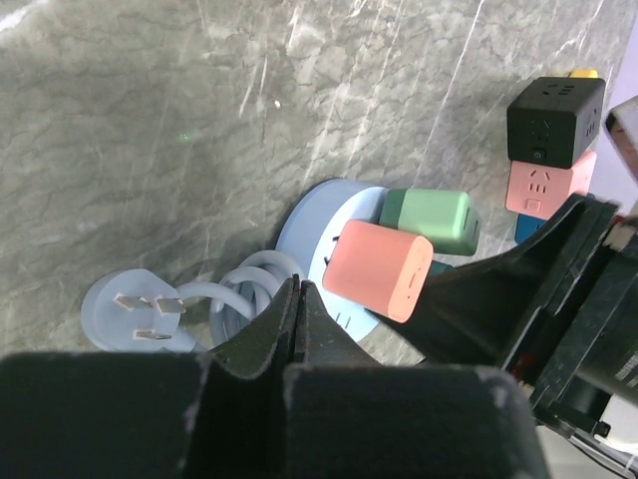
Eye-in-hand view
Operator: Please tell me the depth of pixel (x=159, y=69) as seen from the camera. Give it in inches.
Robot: About 6.1in
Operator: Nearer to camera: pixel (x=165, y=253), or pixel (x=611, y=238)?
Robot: Pixel (x=611, y=238)
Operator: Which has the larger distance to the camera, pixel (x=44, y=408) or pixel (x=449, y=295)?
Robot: Pixel (x=449, y=295)
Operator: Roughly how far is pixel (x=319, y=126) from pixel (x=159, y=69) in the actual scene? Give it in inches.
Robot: About 3.6in
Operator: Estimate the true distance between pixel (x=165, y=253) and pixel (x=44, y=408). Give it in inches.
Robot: About 6.3in
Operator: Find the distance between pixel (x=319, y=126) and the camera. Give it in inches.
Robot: About 8.6in
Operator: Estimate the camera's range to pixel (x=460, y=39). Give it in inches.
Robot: About 11.0in
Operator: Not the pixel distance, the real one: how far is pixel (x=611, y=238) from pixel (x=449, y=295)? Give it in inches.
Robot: About 2.9in
